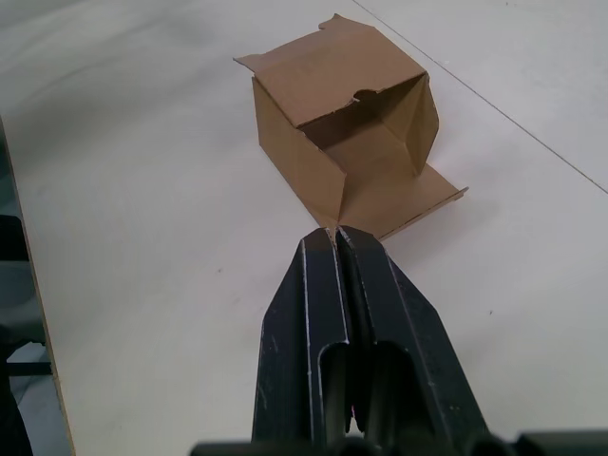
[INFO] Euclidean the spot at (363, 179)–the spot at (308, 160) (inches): 2.3
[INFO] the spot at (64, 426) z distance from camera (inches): 7.9
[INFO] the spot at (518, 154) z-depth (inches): 11.7
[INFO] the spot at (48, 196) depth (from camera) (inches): 11.2
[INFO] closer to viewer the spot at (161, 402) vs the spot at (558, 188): spot at (161, 402)
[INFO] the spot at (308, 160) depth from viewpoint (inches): 9.2
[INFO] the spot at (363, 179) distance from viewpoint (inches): 10.9
